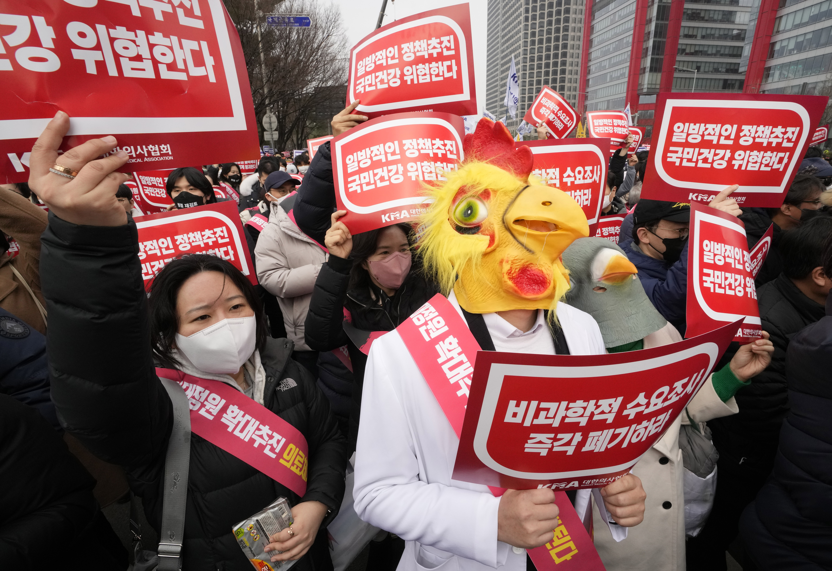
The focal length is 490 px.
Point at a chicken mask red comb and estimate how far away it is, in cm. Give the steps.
Position in the image: (497, 149)
Opposite edges: (468, 133), (531, 169)
Size in the image = sqrt((531 - 468)^2 + (169 - 133)^2) = 73 px
Real size: about 13.6 cm
Distance from the camera = focal length * real size / size in the image = 490 * 13.6 / 73 = 91.3 cm
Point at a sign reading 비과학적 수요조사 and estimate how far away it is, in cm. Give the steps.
Position in the image: (577, 411)
Opposite edges: (457, 451), (732, 336)
Size in the image = sqrt((732 - 457)^2 + (451 - 336)^2) = 298 px
Real size: about 41.8 cm
Distance from the camera = focal length * real size / size in the image = 490 * 41.8 / 298 = 68.7 cm
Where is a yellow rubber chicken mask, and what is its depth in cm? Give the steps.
Position in the image: (499, 228)
Opposite edges: (478, 123), (514, 308)
Size in the image = sqrt((514 - 478)^2 + (308 - 123)^2) = 188 px
Real size: about 32.9 cm
Distance from the camera = focal length * real size / size in the image = 490 * 32.9 / 188 = 85.8 cm
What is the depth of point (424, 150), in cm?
126.7
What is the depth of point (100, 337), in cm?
72.2
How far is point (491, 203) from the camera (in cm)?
85.1
